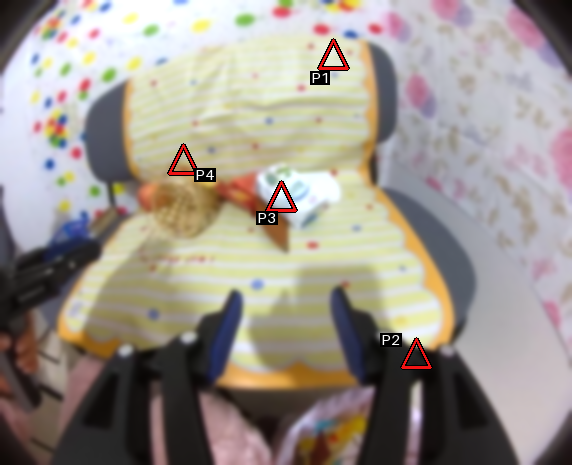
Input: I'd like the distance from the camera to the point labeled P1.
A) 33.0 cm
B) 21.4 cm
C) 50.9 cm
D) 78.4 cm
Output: A
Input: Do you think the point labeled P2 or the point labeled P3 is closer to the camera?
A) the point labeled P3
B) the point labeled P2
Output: B
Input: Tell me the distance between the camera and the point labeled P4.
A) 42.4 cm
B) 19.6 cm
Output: A
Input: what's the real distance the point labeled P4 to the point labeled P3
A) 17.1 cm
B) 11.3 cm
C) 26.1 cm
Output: C
